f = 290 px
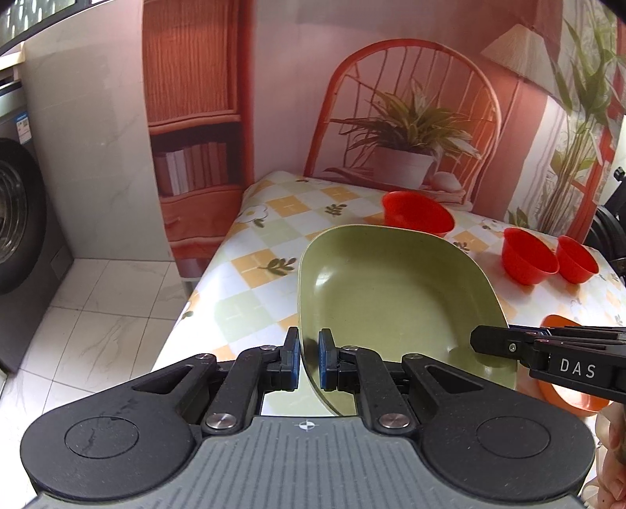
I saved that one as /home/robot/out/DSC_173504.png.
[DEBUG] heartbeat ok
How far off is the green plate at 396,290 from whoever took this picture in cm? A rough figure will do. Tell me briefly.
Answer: Around 20 centimeters.
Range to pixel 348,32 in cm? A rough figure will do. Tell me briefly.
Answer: Approximately 41 centimeters.
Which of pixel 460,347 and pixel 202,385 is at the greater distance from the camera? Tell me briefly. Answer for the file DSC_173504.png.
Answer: Pixel 460,347 is deeper.
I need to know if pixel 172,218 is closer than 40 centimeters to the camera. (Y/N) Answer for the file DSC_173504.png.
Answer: N
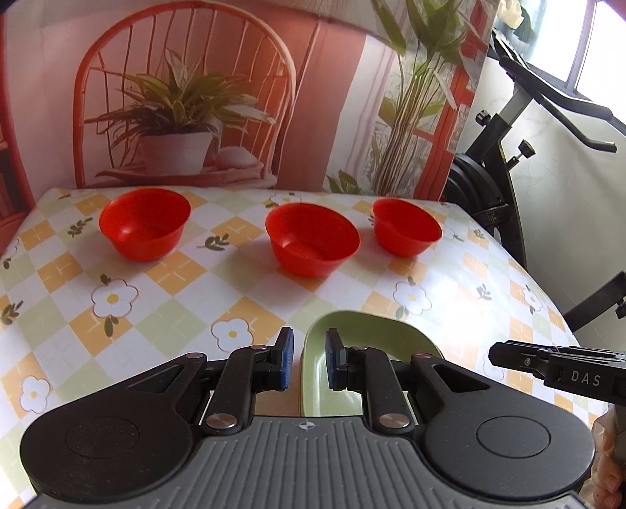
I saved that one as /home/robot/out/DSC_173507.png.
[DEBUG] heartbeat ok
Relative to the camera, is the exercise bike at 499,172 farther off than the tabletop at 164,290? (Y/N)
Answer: Y
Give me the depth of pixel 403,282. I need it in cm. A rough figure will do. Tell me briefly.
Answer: About 40 centimeters.
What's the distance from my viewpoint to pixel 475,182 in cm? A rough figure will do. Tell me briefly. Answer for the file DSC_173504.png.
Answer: Around 63 centimeters.
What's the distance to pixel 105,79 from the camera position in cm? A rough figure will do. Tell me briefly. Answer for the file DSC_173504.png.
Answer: It's about 61 centimeters away.
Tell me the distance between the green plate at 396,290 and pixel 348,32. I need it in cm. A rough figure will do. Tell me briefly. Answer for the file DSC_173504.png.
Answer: Just about 47 centimeters.
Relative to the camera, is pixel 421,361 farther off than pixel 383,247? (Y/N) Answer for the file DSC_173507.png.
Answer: N
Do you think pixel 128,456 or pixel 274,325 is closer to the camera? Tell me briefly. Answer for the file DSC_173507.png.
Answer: Pixel 128,456 is closest.
